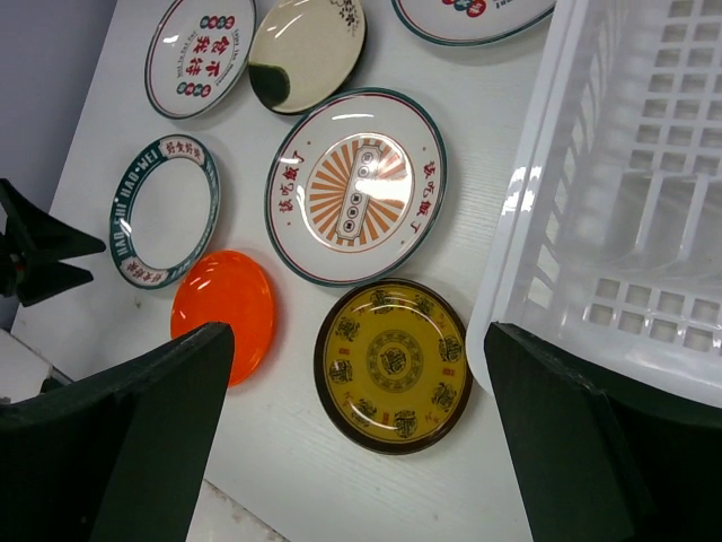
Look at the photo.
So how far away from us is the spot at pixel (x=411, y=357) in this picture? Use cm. 38.9 centimeters
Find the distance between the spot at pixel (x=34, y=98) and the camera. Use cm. 68.8 centimeters
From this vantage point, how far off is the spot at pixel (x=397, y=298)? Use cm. 40.1 centimeters
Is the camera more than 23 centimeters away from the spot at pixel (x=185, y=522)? no
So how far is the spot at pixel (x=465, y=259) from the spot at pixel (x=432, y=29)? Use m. 0.229 meters
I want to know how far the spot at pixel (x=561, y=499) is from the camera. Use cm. 9.4 centimeters
